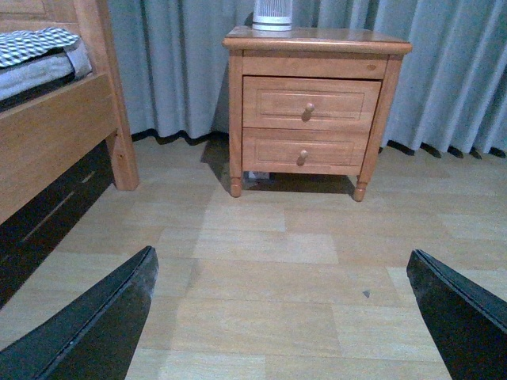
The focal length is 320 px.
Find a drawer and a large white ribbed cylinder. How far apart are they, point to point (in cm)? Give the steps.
Drawer: at (287, 103), depth ≈ 86.8 cm
Large white ribbed cylinder: at (272, 13), depth ≈ 88.2 cm
Gap in the image plane ≈ 26.1 cm
Depth gap = 88.2 - 86.8 = 1.4 cm
Straight-line distance = √(gap in the image plane² + depth gap²) = √(26.1² + 1.4²) = 26.1 cm
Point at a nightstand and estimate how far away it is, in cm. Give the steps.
Pixel: (312, 89)
Edges: (229, 110), (387, 116)
Size in the image = √((387 - 229)² + (116 - 110)²) = 158 px
Actual size ≈ 43.8 cm
Depth = focal length · actual size / size in the image = 320 · 43.8 / 158 = 88.7 cm
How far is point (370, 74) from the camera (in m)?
0.820
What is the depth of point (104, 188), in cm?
107.8
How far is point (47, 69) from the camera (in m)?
0.661
